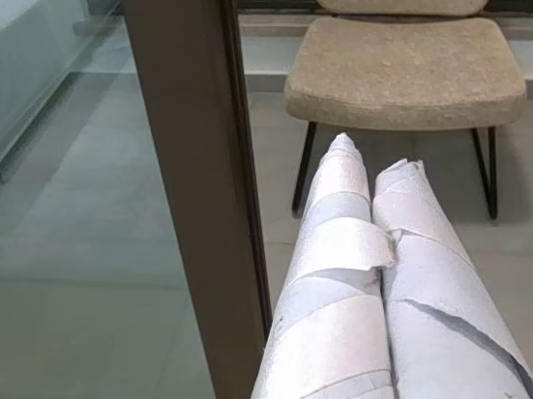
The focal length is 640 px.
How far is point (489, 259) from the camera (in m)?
1.775
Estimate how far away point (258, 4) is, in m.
2.360
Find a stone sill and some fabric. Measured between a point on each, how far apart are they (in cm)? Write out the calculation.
Stone sill: at (527, 28), depth ≈ 223.8 cm
Fabric: at (402, 76), depth ≈ 175.4 cm
Difference across the image ≈ 59.1 cm
Depth difference = 223.8 − 175.4 = 48.4 cm
Total distance = √(difference across the image² + depth difference²) = √(59.1² + 48.4²) = 76.4 cm
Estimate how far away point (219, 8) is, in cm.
60.8
